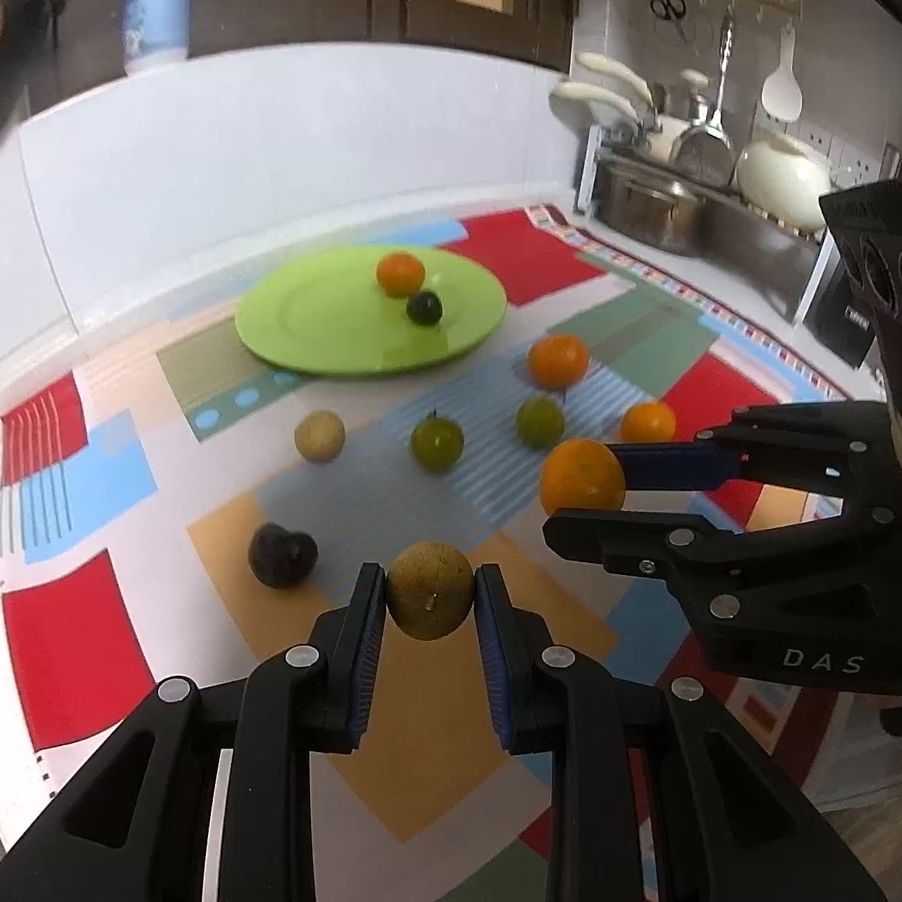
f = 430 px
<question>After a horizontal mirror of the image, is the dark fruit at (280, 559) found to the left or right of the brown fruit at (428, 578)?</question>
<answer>Right.</answer>
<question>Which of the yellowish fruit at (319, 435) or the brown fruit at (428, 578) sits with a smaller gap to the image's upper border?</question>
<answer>The yellowish fruit.</answer>
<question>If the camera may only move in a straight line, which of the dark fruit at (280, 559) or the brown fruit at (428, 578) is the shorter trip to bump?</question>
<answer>The brown fruit.</answer>
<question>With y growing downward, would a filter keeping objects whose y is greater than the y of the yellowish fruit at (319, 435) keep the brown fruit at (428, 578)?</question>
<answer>Yes.</answer>
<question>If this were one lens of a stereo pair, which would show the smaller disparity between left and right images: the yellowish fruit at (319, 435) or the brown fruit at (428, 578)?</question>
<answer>The yellowish fruit.</answer>
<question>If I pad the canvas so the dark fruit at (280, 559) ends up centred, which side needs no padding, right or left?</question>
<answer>Right.</answer>
